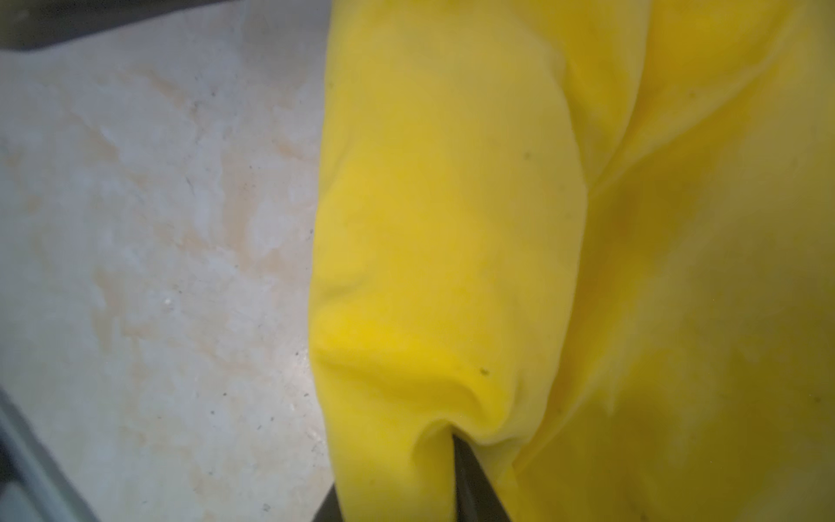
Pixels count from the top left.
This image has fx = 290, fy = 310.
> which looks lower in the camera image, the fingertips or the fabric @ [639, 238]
the fingertips
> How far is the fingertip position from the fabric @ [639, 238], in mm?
104 millimeters
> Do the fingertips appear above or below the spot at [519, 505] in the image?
above
